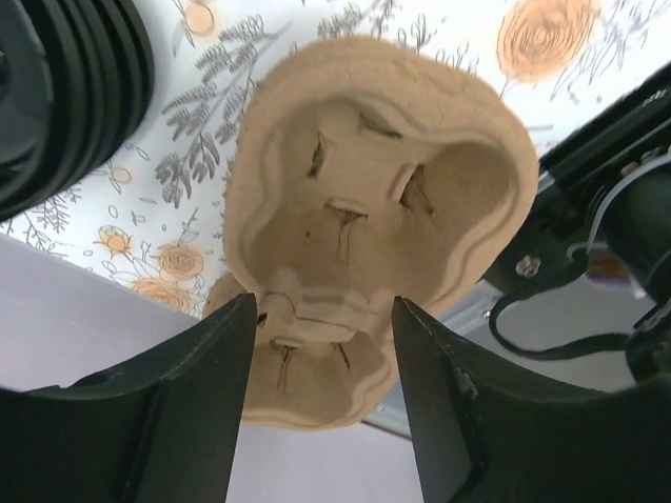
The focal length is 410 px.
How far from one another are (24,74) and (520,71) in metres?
0.190

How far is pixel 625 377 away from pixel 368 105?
16.24 inches

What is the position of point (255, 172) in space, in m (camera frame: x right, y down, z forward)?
(-0.026, -0.026, 0.135)

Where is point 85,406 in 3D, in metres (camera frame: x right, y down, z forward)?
(-0.028, 0.018, 0.046)

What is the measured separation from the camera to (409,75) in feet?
0.390

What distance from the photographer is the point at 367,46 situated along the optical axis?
12.0cm

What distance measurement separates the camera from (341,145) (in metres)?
0.177

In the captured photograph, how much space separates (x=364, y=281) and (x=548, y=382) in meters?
0.117

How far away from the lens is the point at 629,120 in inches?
8.13

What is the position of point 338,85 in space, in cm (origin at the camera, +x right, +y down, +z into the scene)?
(0.1, -4.8, 11.9)

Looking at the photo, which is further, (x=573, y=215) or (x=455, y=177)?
(x=573, y=215)

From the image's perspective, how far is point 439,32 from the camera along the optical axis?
0.567ft

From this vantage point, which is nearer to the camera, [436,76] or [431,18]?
[436,76]

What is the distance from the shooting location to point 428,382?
99 mm

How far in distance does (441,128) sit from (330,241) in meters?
0.082

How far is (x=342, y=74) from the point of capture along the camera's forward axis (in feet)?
0.387

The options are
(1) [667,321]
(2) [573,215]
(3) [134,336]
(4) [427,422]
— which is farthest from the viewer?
(3) [134,336]

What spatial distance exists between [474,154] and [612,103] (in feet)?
0.332

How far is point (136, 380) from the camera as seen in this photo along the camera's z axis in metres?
0.073

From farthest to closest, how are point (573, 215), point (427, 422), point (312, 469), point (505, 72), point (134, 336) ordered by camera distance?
point (312, 469) > point (134, 336) > point (573, 215) > point (505, 72) > point (427, 422)

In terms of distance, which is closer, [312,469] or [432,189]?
[432,189]

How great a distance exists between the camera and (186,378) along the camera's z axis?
0.078 metres

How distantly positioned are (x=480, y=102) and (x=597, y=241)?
0.605ft
